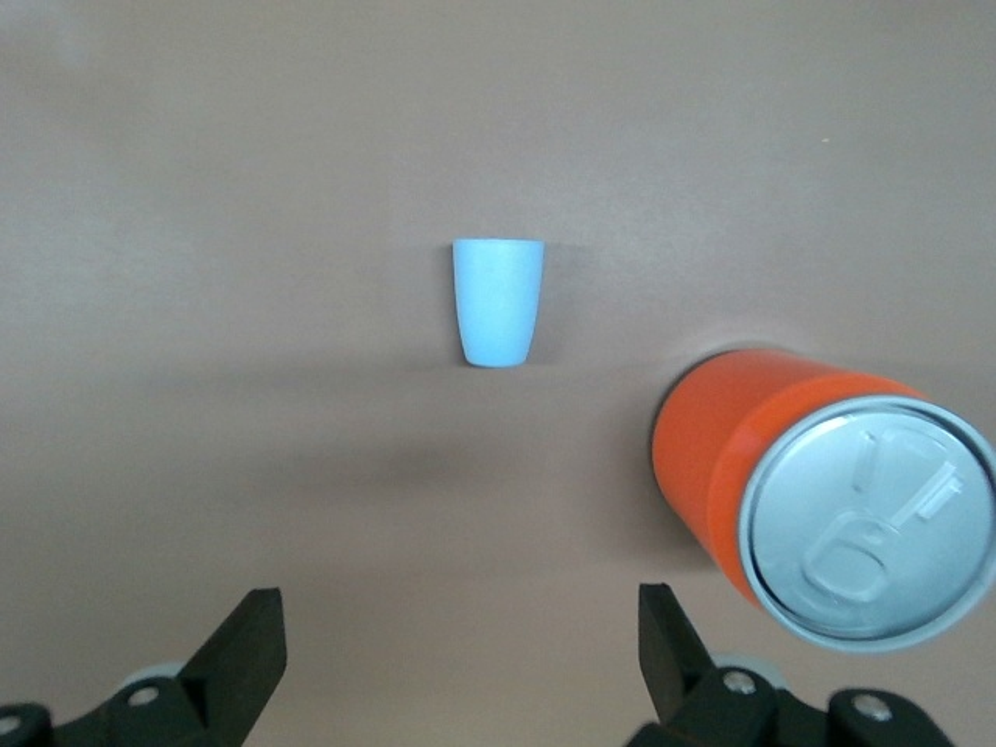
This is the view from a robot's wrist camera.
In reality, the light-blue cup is 7 cm wide.
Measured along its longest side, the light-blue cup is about 11 cm.
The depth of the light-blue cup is 47 cm.
